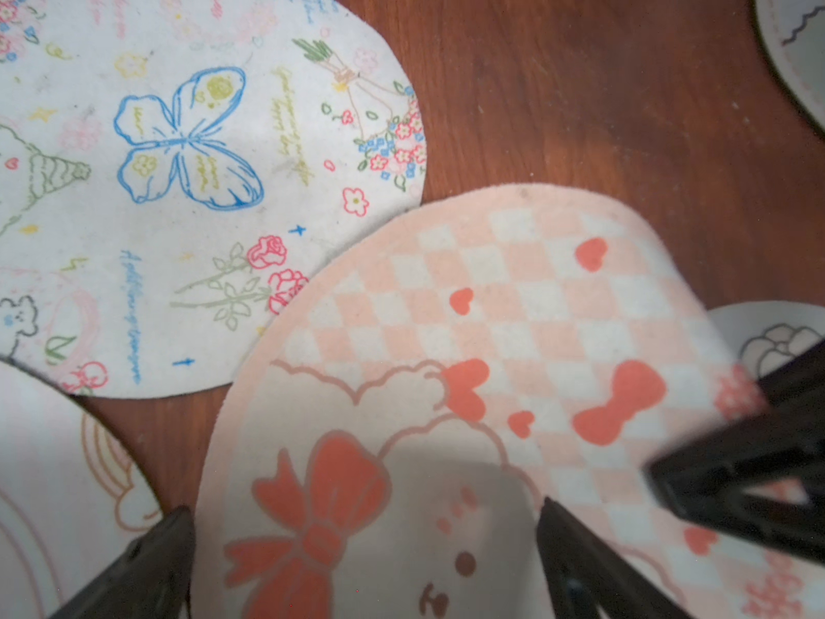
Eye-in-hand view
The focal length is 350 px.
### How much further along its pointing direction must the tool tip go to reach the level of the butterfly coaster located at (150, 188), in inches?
2.5in

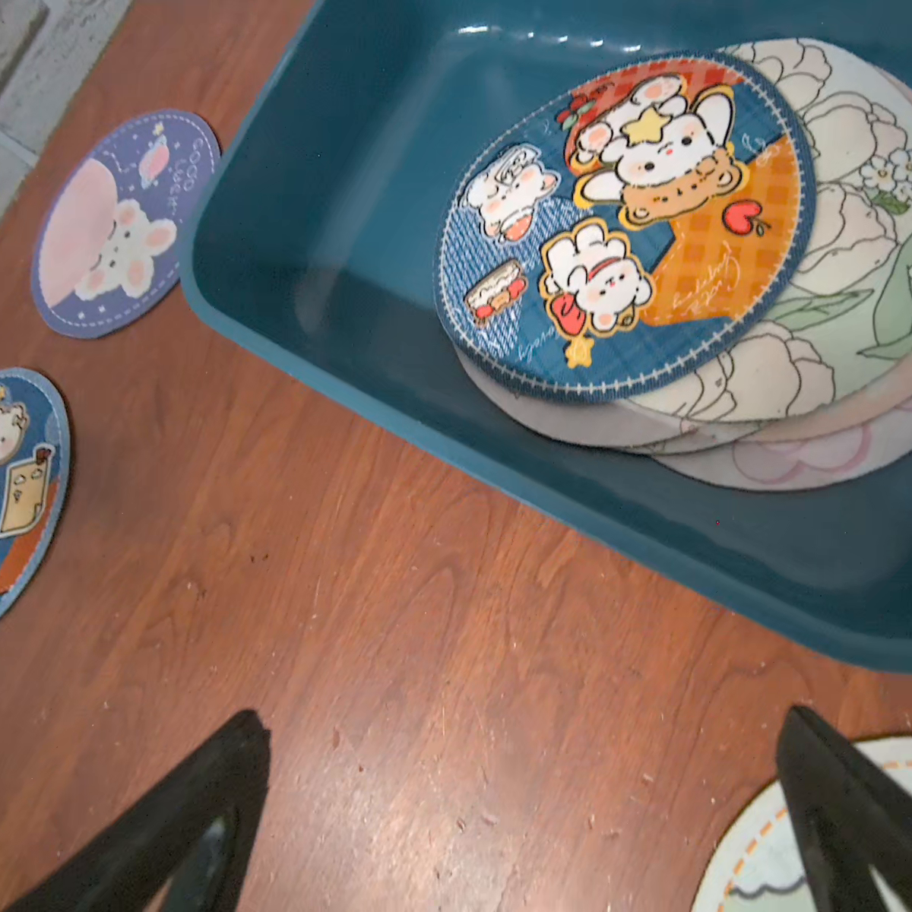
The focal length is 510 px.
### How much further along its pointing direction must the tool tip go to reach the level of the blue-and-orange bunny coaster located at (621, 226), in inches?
7.5in

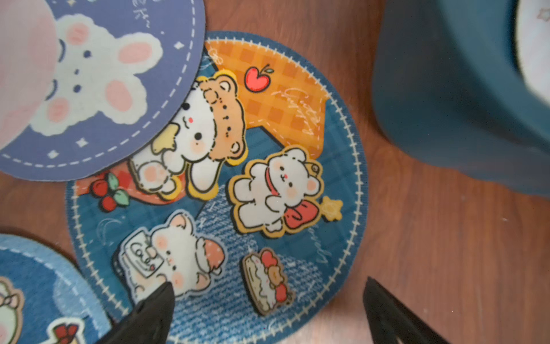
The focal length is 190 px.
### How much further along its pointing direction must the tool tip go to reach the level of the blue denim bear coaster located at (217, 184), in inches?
1.5in

